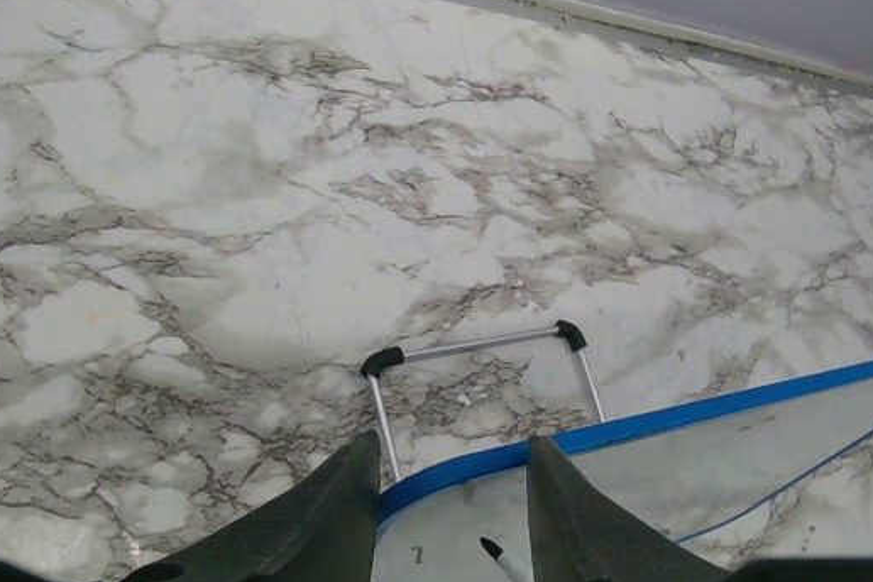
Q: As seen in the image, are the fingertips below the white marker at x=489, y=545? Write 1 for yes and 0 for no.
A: 0.
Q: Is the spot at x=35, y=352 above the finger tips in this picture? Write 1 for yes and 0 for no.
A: 1.
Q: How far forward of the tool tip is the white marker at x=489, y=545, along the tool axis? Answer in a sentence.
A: Moving straight along its axis, the tool tip reaches the level of the white marker at x=489, y=545 after 0.5 in.
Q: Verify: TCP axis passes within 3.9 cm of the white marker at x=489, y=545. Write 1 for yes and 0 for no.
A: 0
